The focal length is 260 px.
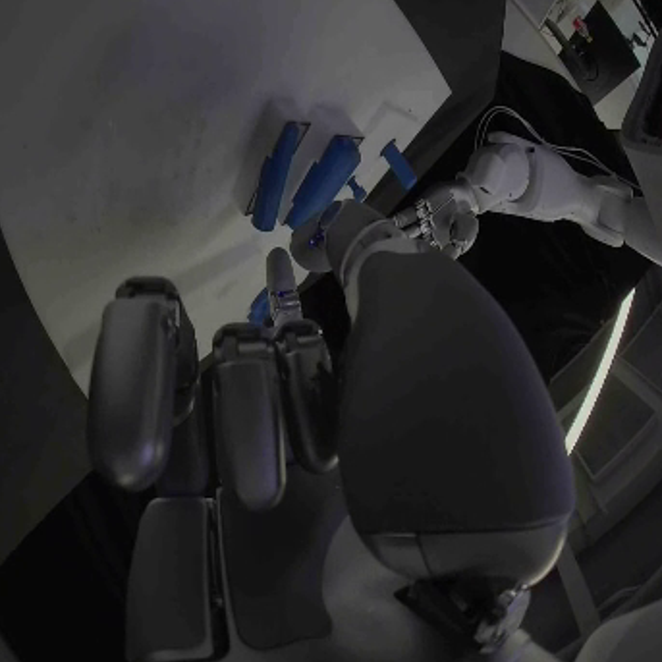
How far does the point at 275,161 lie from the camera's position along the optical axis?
108 mm

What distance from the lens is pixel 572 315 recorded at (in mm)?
978

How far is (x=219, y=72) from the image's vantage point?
6.0 centimetres

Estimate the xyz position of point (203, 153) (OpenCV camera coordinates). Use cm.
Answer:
(-4.9, -5.2, 8.2)

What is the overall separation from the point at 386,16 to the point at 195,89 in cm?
9.0

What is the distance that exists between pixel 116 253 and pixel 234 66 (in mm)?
71

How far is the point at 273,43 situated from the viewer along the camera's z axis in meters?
0.064

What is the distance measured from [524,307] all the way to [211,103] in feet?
4.323

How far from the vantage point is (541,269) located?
0.974 metres

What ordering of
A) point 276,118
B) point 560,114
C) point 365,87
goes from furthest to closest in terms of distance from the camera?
point 560,114, point 365,87, point 276,118

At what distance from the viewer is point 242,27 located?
0.053 metres

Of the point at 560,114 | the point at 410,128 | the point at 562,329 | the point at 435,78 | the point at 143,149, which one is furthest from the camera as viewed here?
the point at 562,329

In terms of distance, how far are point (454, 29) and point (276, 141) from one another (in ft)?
0.487

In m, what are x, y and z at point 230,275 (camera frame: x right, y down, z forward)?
(-0.077, -0.033, 0.190)

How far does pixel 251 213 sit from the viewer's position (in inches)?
5.55

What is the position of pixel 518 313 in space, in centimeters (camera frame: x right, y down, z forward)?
(85.7, -4.9, 100.6)

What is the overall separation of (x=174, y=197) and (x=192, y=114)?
0.031 m

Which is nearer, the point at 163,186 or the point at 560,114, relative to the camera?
the point at 163,186

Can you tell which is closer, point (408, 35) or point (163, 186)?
point (163, 186)

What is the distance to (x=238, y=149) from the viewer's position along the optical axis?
0.095m

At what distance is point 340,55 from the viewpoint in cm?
8.8

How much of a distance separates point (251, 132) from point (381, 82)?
8.9cm

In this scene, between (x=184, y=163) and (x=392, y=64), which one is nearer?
(x=184, y=163)
